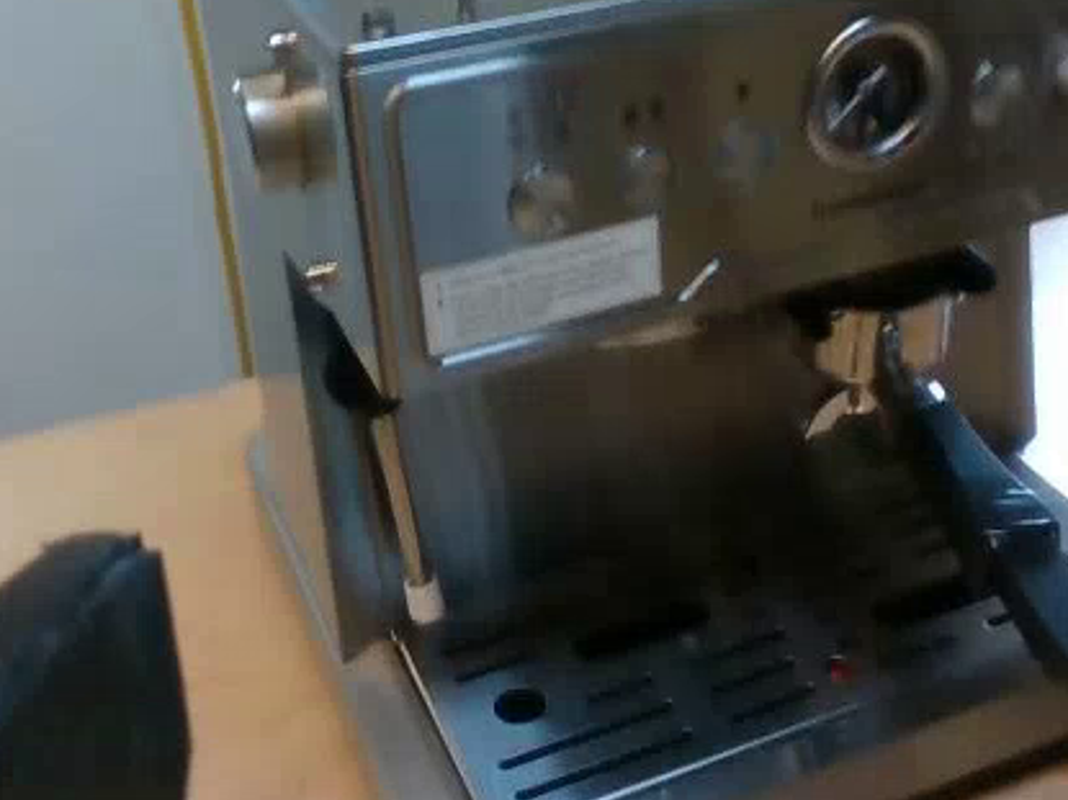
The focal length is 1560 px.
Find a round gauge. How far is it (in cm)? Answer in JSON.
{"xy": [878, 91], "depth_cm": 44.0}
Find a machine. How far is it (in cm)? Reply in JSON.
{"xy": [616, 276], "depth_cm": 43.0}
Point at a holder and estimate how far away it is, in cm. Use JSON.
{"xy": [860, 379], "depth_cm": 54.5}
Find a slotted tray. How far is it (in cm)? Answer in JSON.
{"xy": [719, 700], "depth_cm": 54.9}
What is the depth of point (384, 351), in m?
0.415
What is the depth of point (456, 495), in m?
0.572
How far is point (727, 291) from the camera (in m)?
0.448
